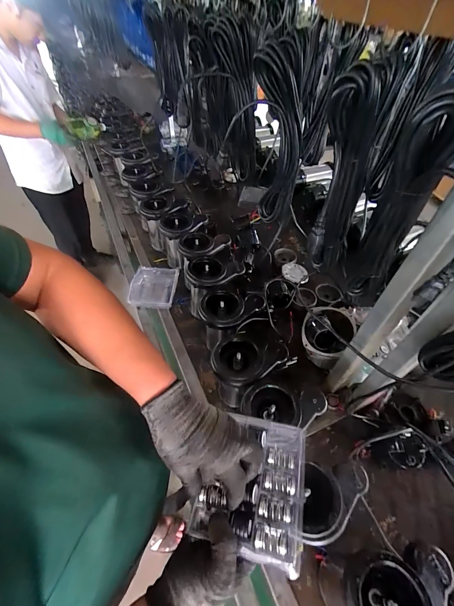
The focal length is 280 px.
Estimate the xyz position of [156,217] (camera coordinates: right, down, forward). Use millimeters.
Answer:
(-252, -304, 1001)

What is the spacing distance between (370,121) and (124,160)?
1.16 m

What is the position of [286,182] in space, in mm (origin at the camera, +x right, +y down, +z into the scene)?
(135, -273, 633)

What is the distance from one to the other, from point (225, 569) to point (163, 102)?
139.7 cm

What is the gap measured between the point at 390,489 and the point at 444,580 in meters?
0.23

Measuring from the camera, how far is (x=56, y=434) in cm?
26.7

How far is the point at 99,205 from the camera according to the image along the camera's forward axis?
238.6 cm

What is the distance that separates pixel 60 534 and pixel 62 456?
0.06 metres

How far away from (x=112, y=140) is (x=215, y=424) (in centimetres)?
153.9

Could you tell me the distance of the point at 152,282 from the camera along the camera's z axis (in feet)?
3.31

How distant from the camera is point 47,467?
254 millimetres

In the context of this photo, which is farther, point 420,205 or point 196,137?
point 196,137

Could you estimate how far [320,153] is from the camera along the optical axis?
955 mm

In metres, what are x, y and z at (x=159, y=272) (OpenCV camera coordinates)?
(-0.243, -0.110, 1.015)

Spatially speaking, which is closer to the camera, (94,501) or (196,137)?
(94,501)

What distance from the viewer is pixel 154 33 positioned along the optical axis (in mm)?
1021

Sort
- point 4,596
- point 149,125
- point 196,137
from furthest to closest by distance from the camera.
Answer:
point 149,125, point 196,137, point 4,596

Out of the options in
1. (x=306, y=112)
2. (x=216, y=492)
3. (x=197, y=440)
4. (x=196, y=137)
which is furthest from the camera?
(x=196, y=137)

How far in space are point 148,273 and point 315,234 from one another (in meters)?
0.70

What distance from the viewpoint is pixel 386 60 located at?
35.3cm

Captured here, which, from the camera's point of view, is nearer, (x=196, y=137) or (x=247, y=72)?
(x=247, y=72)

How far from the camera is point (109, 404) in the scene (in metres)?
0.35

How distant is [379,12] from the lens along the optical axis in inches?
16.80
